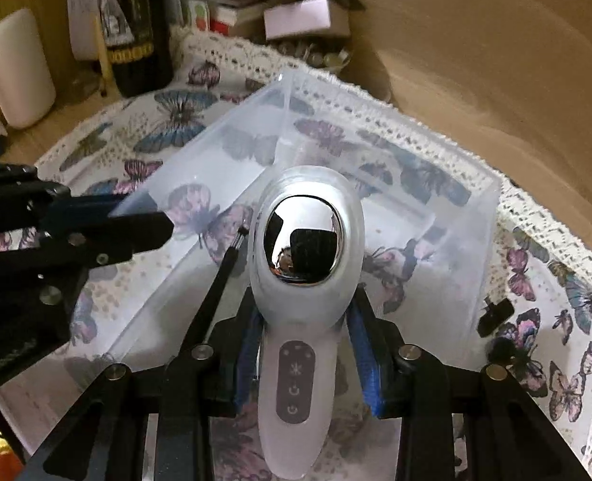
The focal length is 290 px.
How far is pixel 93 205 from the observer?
0.10 meters

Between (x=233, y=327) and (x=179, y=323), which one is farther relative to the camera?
(x=179, y=323)

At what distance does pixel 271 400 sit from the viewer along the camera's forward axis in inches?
3.68

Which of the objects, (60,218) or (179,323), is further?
(179,323)

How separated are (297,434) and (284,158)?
0.653ft

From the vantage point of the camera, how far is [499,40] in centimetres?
19.0

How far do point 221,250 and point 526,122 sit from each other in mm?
337

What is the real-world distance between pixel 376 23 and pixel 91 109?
0.34 metres

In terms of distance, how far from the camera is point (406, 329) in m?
0.18

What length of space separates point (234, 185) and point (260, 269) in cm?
12.8

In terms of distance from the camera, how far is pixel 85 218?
98 millimetres

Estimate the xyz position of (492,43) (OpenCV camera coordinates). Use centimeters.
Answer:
(20.0, -19.8, 19.8)

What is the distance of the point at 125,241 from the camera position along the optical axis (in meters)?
0.10

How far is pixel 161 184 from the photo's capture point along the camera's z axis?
13.0cm

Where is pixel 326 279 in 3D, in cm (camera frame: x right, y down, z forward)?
(1.0, 1.3, 9.6)

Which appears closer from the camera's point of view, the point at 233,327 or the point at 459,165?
the point at 233,327

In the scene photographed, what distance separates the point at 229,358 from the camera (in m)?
0.08

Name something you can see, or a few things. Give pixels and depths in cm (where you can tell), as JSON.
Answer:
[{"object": "bin", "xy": [454, 196], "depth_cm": 18.3}, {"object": "tube", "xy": [220, 286], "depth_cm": 17.4}, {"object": "cloth", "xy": [563, 291]}]
